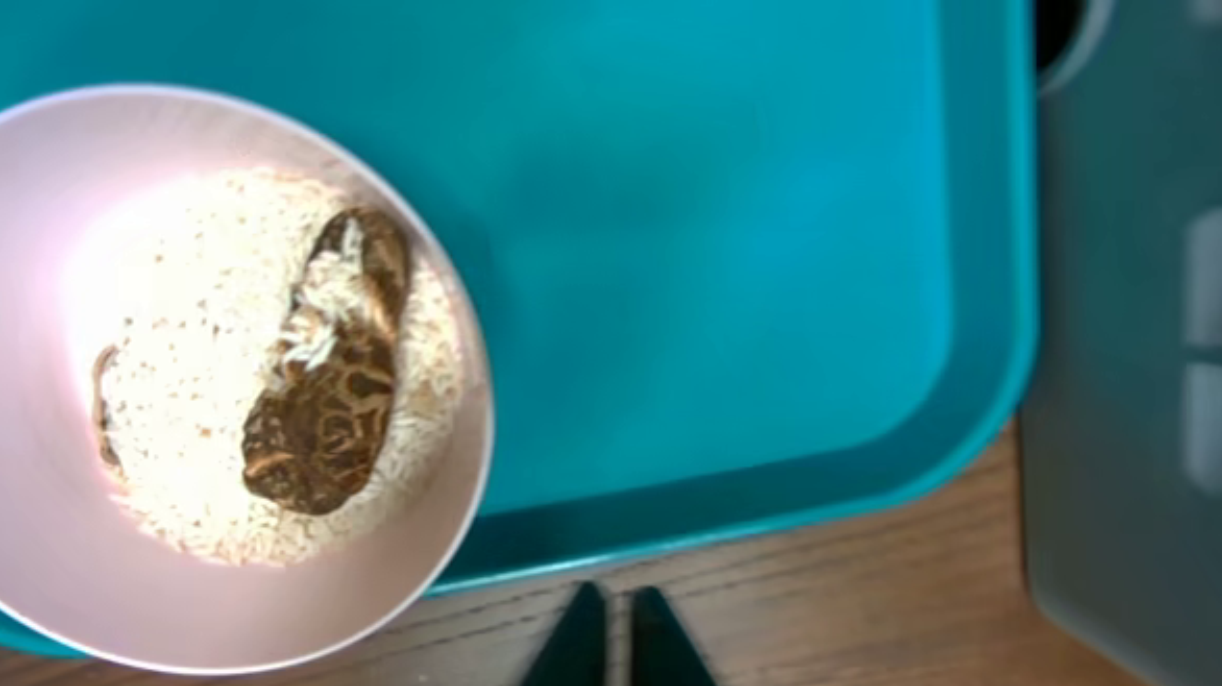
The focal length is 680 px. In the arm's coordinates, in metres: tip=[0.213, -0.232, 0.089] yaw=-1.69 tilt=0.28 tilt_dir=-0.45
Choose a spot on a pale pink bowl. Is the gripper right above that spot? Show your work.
Pale pink bowl: pixel (163, 611)
Spot straight below the gripper: (585, 435)
Gap right in the image: about -0.098 m
Gap up in the image: about -0.031 m
Image right, in the arm's axes = (cos(yaw), sin(yaw)) = (cos(-1.69), sin(-1.69)) = (-0.119, -0.993)
Image up, in the arm's axes = (-sin(yaw), cos(yaw)) = (0.993, -0.119)
Move = gap right * image right + gap up * image up = -0.098 * (-0.119, -0.993) + (-0.031) * (0.993, -0.119) = (-0.019, 0.101) m
New position = tip + move = (0.213, -0.232) + (-0.019, 0.101) = (0.194, -0.131) m
Distance to move = sqrt((-0.019)^2 + 0.101^2) = 0.103 m
Lined up (within 0.02 m)? 0.103 >= 0.02, so no
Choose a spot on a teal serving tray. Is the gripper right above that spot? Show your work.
Teal serving tray: pixel (718, 180)
Spot straight below the gripper: (585, 435)
Gap right in the image: about 0.034 m
Gap up in the image: about 0.069 m
Image right, in the arm's axes = (cos(yaw), sin(yaw)) = (cos(-1.69), sin(-1.69)) = (-0.119, -0.993)
Image up, in the arm's axes = (-sin(yaw), cos(yaw)) = (0.993, -0.119)
Move = gap right * image right + gap up * image up = 0.034 * (-0.119, -0.993) + 0.069 * (0.993, -0.119) = (0.064, -0.042) m
New position = tip + move = (0.213, -0.232) + (0.064, -0.042) = (0.277, -0.274) m
Distance to move = sqrt(0.064^2 + (-0.042)^2) = 0.077 m
Lined up (within 0.02 m)? 0.077 >= 0.02, so no
